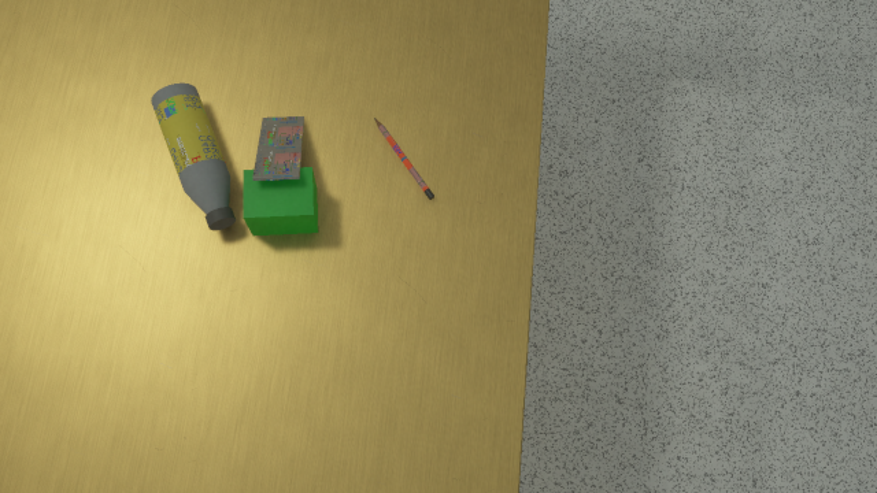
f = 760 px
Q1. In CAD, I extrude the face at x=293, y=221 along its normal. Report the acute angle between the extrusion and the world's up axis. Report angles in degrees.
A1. 88 degrees

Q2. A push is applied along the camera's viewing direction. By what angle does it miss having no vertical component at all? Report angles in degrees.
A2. 73 degrees

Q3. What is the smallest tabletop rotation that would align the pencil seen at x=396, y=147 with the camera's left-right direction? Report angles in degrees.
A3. 55 degrees

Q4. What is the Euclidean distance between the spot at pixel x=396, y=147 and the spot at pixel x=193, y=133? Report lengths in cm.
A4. 22.7 cm

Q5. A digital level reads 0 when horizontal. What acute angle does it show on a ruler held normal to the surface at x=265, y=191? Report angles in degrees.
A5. 90 degrees

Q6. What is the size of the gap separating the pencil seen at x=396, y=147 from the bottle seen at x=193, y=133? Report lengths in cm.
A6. 18.0 cm

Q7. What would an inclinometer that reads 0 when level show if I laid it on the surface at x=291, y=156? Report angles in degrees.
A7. 36 degrees

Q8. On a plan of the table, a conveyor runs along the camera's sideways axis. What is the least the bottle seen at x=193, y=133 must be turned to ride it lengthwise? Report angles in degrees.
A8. 66 degrees

